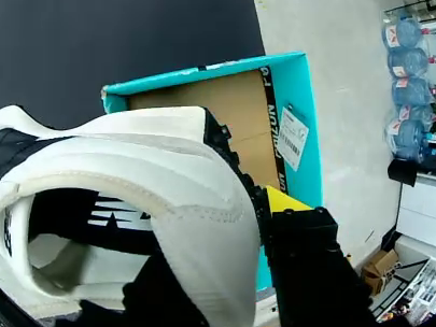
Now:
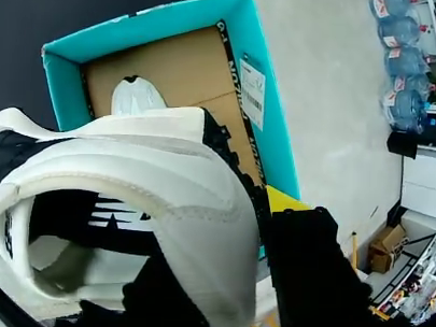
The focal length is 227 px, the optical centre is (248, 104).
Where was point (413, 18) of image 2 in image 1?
[423, 50]
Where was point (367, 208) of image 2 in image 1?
[363, 231]
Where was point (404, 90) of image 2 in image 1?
[408, 120]
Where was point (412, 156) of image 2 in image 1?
[411, 184]
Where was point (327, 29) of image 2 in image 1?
[340, 57]
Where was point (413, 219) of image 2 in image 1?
[407, 245]
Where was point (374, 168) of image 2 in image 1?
[372, 193]
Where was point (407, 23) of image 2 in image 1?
[416, 54]
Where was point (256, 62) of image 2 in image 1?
[301, 115]
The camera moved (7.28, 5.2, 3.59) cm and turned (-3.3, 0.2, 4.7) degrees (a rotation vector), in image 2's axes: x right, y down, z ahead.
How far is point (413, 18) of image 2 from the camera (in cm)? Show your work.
Same point in image 1: (423, 50)
Lens distortion: too large to triangulate
Depth by eye: about 156.9 cm
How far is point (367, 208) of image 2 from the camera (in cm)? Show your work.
Same point in image 1: (363, 231)
Lens distortion: too large to triangulate
Depth by eye: about 194.0 cm
